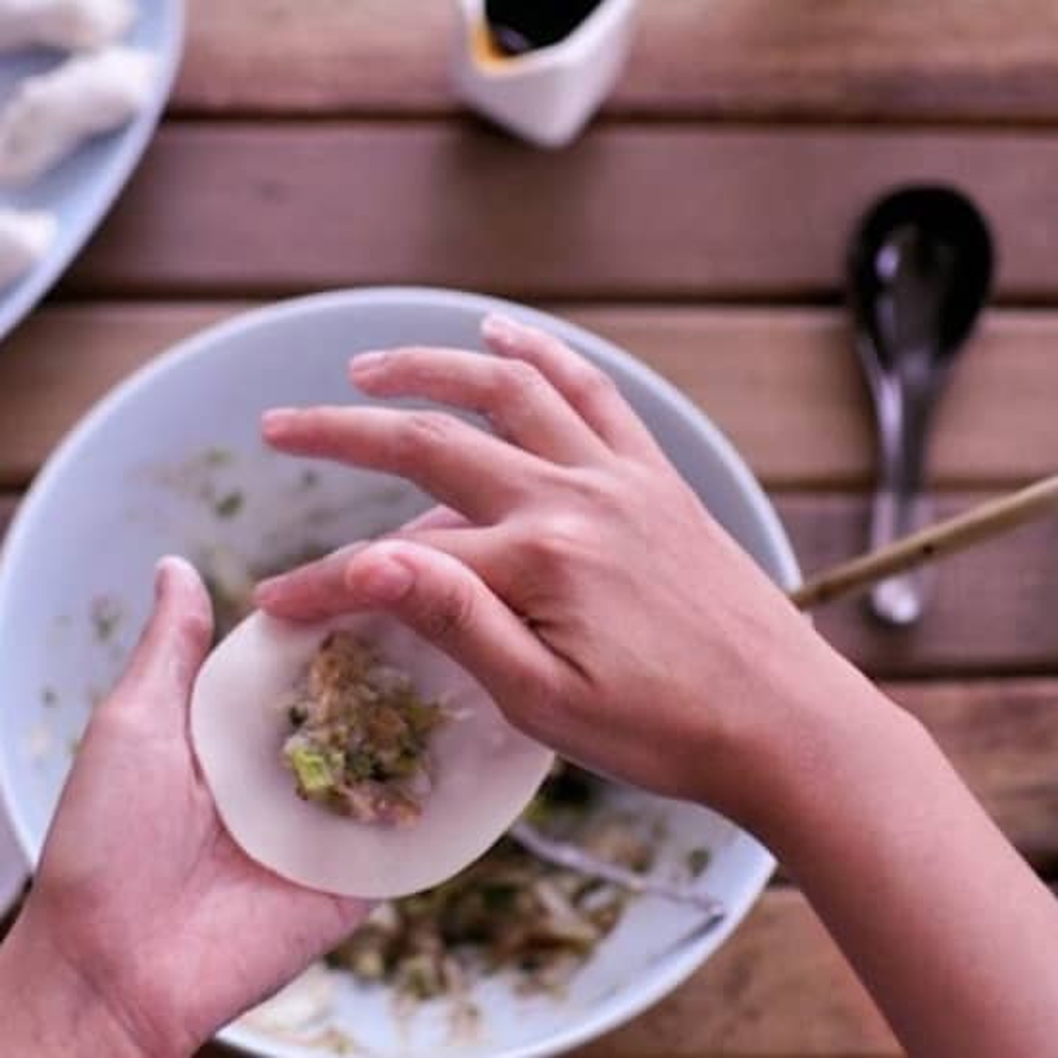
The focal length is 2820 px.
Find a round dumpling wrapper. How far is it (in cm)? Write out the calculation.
Position in the image: (329, 837)
Edge pixels: (191, 710), (518, 814)
Size in the image = √((518 - 191)² + (814 - 710)²) = 343 px
True size ≈ 8.7 cm
Distance from the camera = focal length · true size / size in the image = 2820 · 8.7 / 343 = 71.5 cm
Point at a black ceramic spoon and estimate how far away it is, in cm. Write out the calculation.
Position in the image: (914, 345)
Edge pixels: (891, 622), (926, 187)
Size in the image = √((926 - 891)² + (622 - 187)²) = 436 px
True size ≈ 12.7 cm
Distance from the camera = focal length · true size / size in the image = 2820 · 12.7 / 436 = 82.1 cm
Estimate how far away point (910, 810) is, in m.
0.684
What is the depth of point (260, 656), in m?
0.719
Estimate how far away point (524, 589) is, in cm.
67.4
